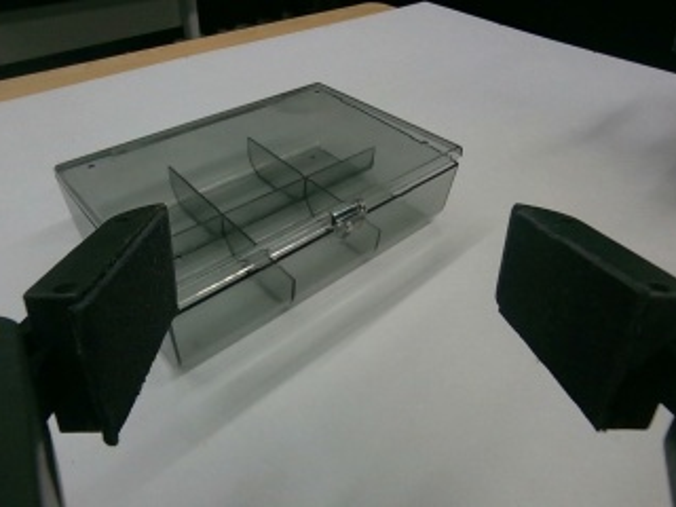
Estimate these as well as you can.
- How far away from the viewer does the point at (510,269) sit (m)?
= 0.109
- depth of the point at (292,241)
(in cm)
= 20.1
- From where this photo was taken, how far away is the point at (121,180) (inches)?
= 9.8
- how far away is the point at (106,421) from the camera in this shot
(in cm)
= 7.3
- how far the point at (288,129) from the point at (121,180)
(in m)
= 0.121
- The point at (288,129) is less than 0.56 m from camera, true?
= Yes.
